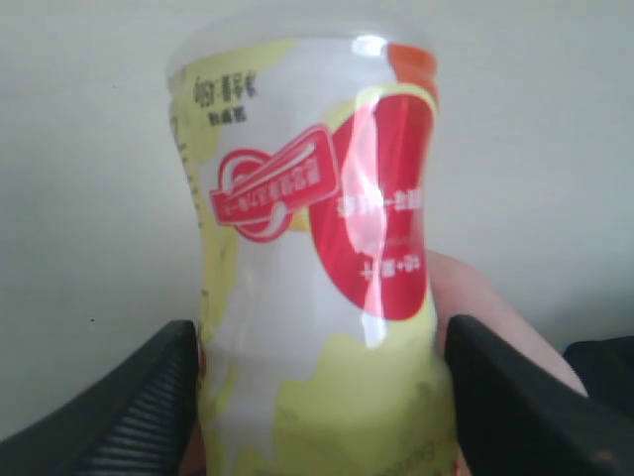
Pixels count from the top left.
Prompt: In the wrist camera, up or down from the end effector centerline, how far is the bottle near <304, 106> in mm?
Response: 62 mm up

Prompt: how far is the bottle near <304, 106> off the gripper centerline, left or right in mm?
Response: 3 mm left

